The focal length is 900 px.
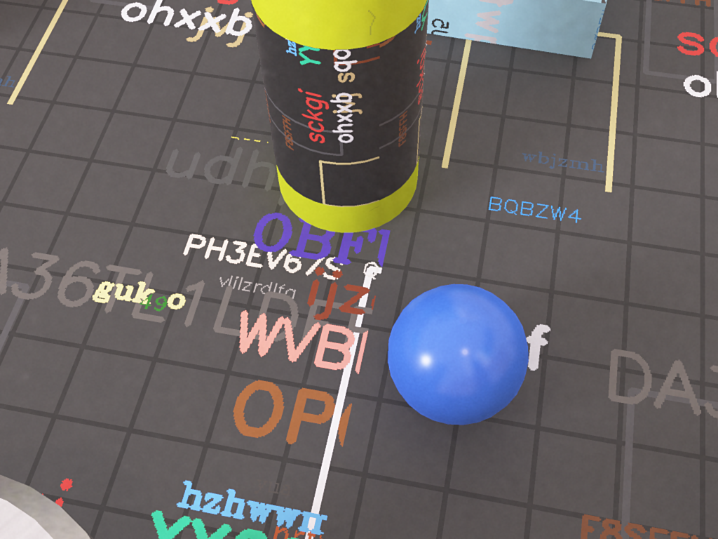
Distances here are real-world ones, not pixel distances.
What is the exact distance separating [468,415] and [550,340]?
0.051m

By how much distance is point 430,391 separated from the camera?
240 millimetres

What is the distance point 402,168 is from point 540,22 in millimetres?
93

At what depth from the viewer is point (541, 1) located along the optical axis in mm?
324

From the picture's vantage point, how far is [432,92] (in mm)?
335

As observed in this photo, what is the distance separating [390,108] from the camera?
0.256 m

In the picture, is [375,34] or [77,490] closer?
[375,34]

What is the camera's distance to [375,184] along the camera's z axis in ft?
0.928

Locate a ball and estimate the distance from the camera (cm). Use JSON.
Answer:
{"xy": [458, 354], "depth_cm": 23.6}

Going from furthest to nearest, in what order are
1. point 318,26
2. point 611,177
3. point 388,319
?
1. point 611,177
2. point 388,319
3. point 318,26

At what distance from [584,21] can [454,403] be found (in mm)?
164

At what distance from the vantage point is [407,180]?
0.295 metres

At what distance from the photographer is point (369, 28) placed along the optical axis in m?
0.227

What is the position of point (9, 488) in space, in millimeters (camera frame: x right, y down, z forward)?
(-57, 36, 147)

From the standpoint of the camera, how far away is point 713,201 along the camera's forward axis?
0.307 meters

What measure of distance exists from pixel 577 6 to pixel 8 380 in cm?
23.2

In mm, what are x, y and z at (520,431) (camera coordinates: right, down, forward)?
(48, 48, 264)

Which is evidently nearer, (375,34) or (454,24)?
(375,34)
